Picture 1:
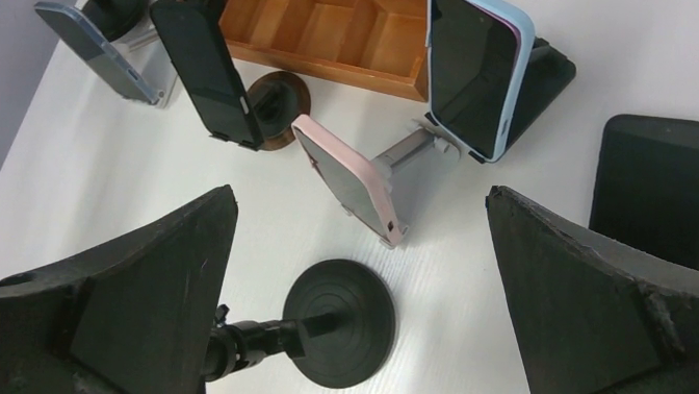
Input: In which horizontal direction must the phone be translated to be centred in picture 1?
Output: Left
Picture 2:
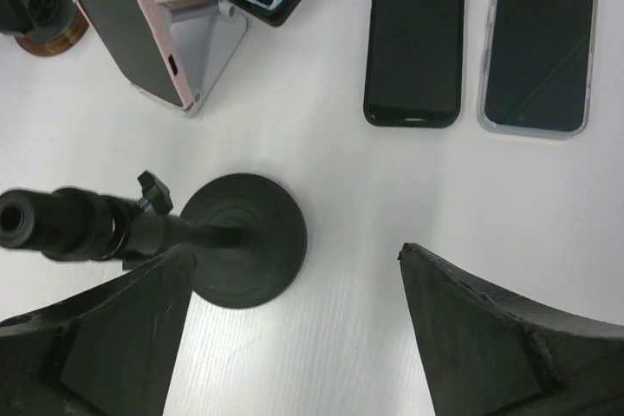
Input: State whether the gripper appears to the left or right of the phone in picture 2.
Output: Left
